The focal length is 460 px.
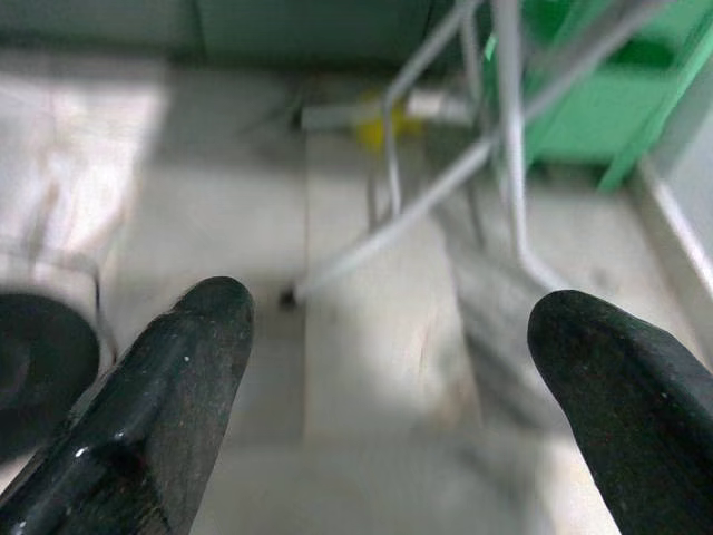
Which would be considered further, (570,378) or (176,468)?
(570,378)

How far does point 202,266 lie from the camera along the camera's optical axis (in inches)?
33.00

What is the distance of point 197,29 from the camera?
1.016 meters

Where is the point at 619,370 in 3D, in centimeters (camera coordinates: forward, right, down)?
(7.2, 4.0, 1.6)

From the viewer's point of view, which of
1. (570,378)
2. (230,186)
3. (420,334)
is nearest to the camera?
(570,378)

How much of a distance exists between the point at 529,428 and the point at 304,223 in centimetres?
56.0

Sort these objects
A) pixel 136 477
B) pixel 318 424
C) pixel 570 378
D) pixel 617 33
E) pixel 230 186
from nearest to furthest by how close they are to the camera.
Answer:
pixel 136 477
pixel 570 378
pixel 617 33
pixel 318 424
pixel 230 186

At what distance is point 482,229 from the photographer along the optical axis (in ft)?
3.209

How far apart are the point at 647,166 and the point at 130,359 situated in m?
1.219

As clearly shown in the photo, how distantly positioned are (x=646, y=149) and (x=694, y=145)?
0.104m

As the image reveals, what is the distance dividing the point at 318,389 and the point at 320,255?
0.848ft

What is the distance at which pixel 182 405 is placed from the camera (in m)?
0.064

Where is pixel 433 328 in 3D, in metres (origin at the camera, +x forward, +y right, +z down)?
(0.841, 0.129, 0.113)

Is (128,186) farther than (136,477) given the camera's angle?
Yes

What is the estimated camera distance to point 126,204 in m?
0.882

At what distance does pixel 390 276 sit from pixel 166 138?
57.7cm

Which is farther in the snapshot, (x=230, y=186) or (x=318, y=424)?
(x=230, y=186)

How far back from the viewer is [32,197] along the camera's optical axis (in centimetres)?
86.1

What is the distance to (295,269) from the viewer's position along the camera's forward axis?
86.1cm

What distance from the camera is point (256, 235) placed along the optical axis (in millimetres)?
885

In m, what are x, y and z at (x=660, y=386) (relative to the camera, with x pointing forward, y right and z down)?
(0.064, 0.042, 0.017)

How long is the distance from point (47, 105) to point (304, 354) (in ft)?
2.637

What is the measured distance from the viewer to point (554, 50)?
576mm
